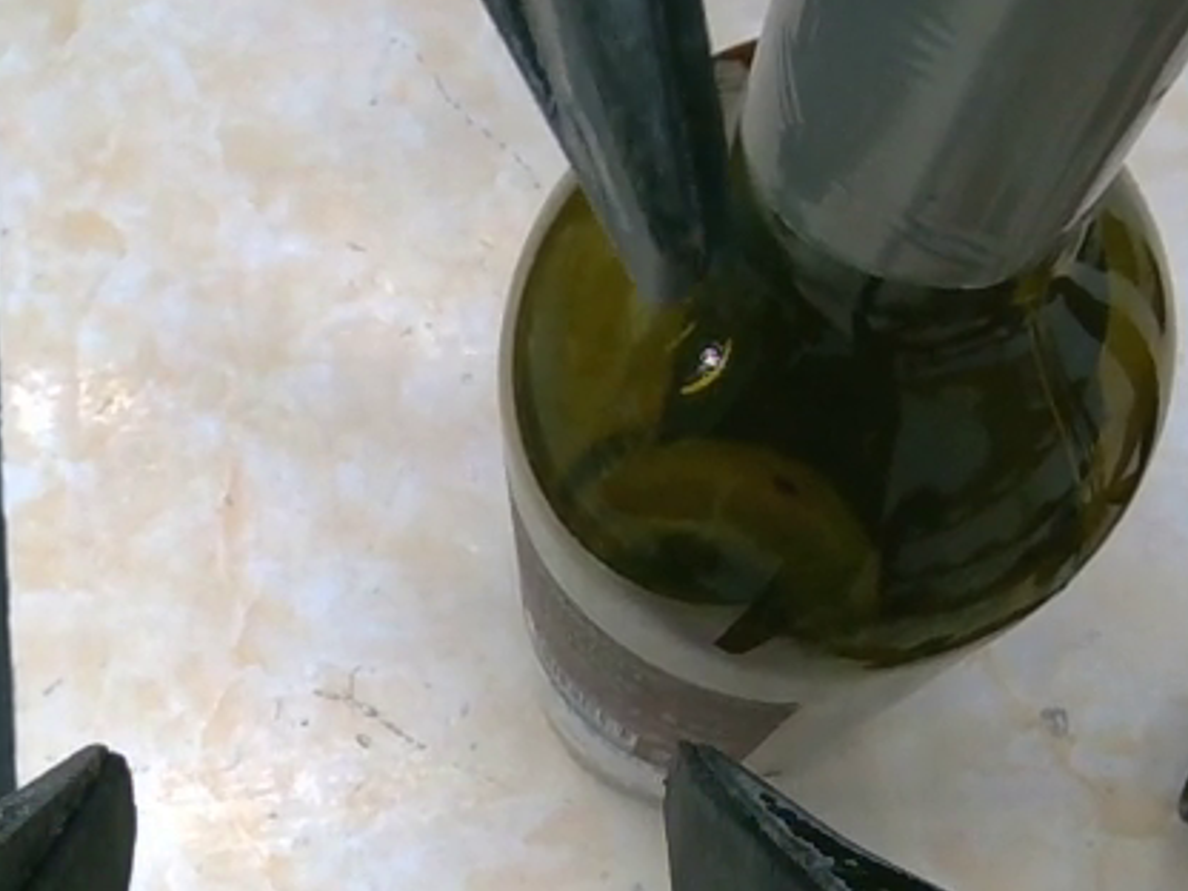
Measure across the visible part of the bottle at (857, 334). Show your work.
Real size ≈ 7.0 cm
Edges: (524, 261), (1163, 401)
Size in pixels = √((1163 - 524)² + (401 - 261)²) = 654 px
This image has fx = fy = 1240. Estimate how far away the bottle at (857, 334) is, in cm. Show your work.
Distance from the camera = focal length · real size / size in pixels = 1240 · 7.0 / 654 = 13.3 cm
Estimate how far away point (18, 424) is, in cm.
35.2
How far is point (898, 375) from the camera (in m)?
0.114
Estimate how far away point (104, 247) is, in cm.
36.3
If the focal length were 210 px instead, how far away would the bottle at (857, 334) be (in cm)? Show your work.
Distance from the camera = focal length · real size / size in pixels = 210 · 7.0 / 654 = 2.2 cm
